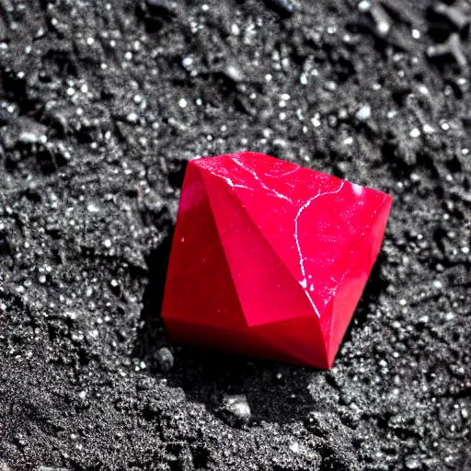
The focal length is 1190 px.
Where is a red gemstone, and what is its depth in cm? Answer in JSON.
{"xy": [270, 257], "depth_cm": 14.3}
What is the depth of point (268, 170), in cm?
14.9
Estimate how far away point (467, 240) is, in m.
0.16
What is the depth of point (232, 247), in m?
0.14
